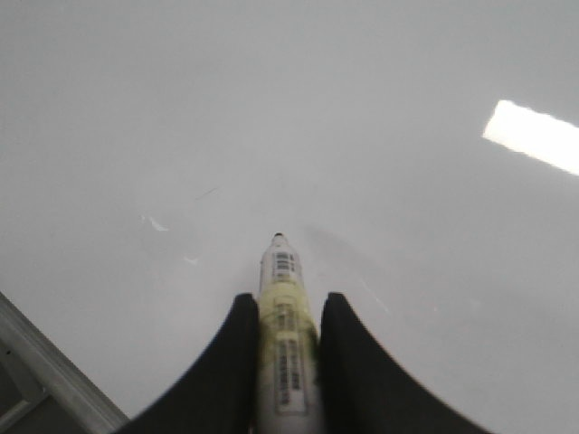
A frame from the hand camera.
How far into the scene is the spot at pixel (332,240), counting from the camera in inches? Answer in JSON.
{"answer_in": 8.9}

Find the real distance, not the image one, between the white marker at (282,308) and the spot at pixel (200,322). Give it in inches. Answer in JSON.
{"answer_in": 5.1}

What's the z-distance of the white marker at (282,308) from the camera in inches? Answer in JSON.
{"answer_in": 4.8}

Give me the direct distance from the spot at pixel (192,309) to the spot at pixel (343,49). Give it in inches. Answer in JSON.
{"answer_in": 6.5}

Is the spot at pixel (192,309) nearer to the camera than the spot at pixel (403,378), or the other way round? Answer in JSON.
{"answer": "spot at pixel (403,378)"}

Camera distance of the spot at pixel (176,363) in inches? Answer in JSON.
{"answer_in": 9.4}

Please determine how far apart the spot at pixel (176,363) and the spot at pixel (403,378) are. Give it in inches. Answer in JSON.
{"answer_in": 7.4}

